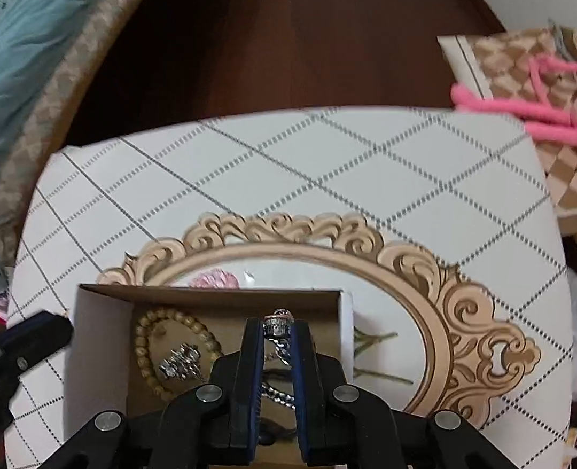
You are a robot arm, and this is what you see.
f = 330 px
Distance from camera: which is greater, point 203,300 or point 356,221? Answer in a sentence.
Answer: Point 356,221 lies farther out.
Estimate the distance that separates point 203,300 and point 335,64. Tell me briefly.
Answer: Roughly 0.914 m in a straight line.
If you measured straight from point 531,361 to point 473,10 with a ruler, what would you get? Tell me briefly.
Answer: Roughly 1.355 m.
